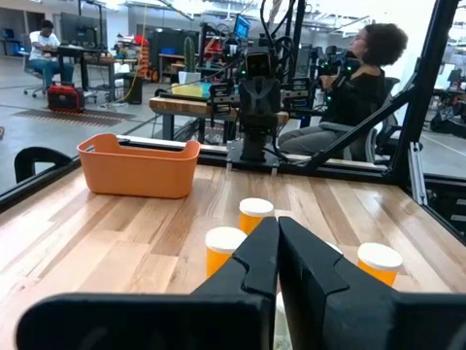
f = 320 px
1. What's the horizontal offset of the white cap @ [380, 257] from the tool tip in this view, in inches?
right 4.8
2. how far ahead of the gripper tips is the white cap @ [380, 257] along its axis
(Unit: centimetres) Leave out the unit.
18.6
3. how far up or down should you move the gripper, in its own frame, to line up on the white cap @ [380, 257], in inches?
down 5.4
